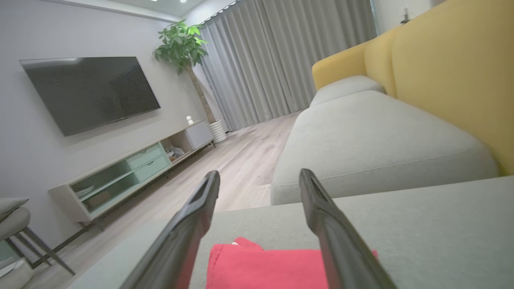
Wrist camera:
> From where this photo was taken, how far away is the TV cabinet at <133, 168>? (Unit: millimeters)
2009 millimeters
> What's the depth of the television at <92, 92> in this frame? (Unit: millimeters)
1988 millimeters
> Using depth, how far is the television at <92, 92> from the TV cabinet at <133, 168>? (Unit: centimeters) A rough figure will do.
89 centimeters
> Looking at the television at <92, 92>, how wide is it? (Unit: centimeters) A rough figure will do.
71 centimeters
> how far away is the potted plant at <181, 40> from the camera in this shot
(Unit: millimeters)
2790 millimeters
